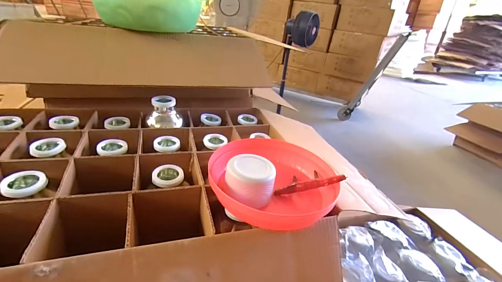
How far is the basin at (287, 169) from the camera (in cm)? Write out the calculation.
Edge pixels: (208, 184), (340, 184)
Real size ≈ 24.3 cm
Apparent size = 340 - 208 = 132 px
Focal length ≈ 260 px
Distance from the camera = focal length · real size / apparent size = 260 · 24.3 / 132 = 47.9 cm
